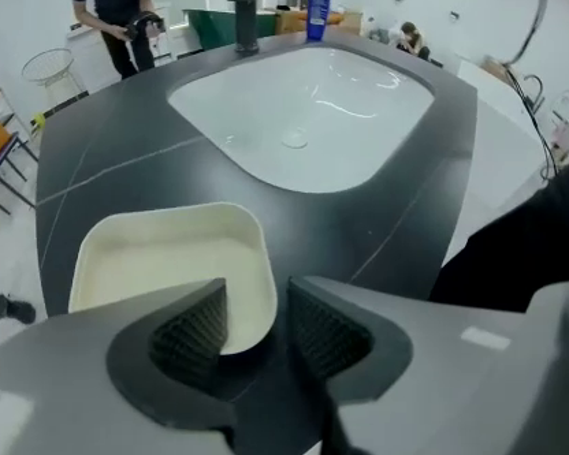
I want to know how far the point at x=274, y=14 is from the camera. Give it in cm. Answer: Approx. 178.5 cm
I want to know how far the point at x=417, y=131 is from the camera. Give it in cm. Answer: Approx. 21.8 cm
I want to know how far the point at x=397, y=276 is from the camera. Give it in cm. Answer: Approx. 13.4 cm
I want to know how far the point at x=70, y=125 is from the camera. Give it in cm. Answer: Approx. 17.2 cm
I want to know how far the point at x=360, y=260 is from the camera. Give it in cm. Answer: Approx. 13.7 cm
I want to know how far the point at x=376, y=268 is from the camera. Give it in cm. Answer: Approx. 13.6 cm
